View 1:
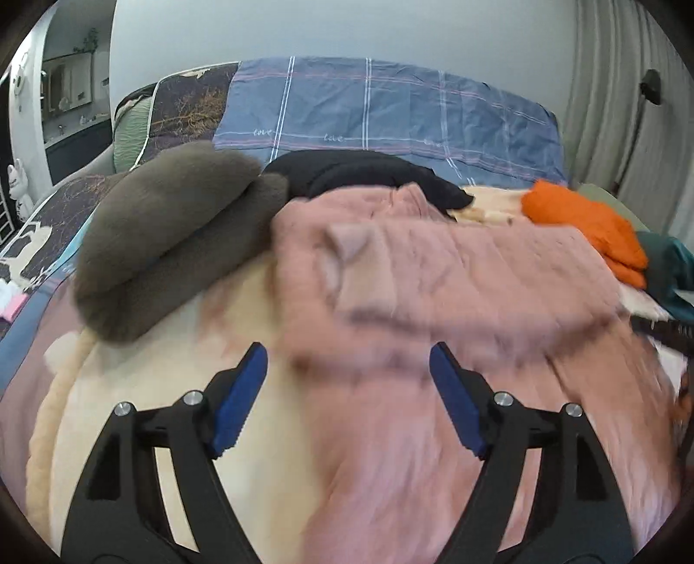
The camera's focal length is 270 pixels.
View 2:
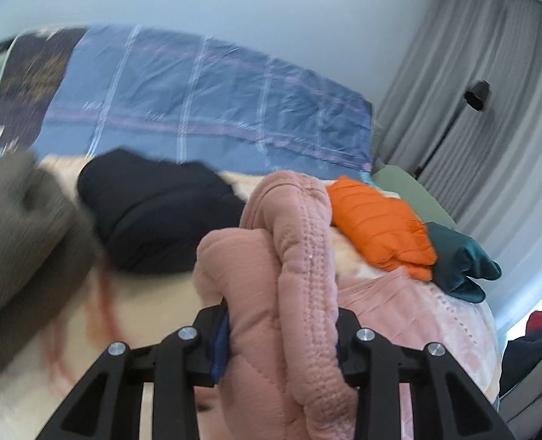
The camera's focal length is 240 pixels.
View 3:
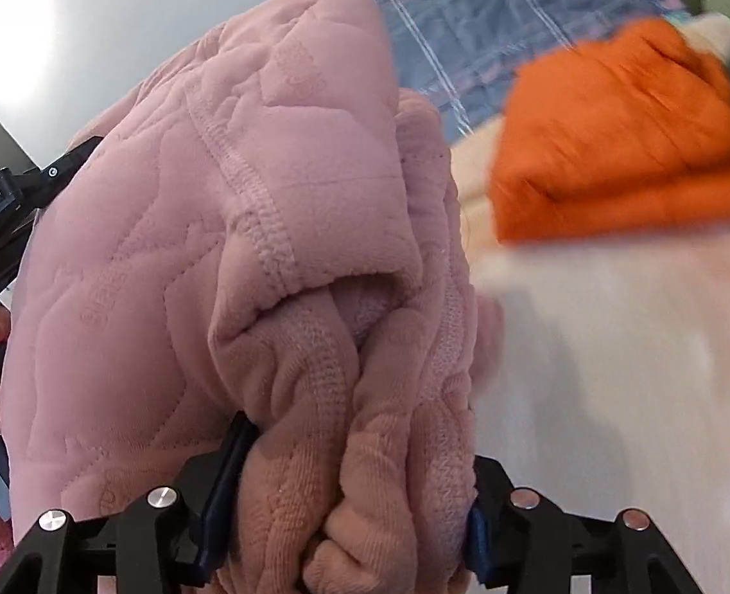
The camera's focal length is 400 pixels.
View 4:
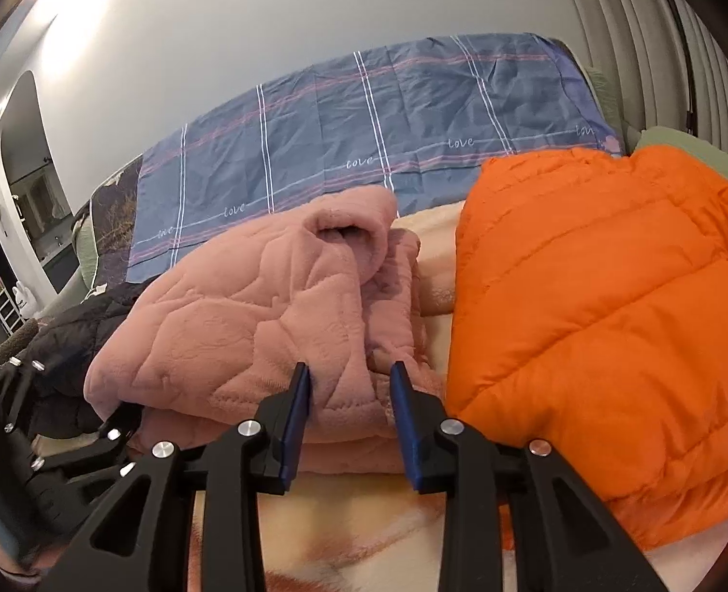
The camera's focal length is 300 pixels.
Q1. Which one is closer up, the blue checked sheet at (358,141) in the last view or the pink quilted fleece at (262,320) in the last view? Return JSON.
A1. {"value": "pink quilted fleece"}

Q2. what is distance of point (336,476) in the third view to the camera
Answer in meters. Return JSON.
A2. {"value_m": 0.078}

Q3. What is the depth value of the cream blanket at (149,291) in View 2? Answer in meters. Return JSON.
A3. {"value_m": 0.263}

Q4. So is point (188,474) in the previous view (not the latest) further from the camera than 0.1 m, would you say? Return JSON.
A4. {"value": false}

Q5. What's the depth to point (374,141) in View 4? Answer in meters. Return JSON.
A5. {"value_m": 0.663}

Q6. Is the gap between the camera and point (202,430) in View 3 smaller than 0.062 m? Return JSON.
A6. {"value": false}

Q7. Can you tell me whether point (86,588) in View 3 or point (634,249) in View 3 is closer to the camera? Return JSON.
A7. {"value": "point (86,588) in View 3"}

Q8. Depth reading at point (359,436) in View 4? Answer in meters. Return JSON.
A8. {"value_m": 0.107}

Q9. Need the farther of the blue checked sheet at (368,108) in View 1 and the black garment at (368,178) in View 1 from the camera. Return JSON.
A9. {"value": "blue checked sheet"}

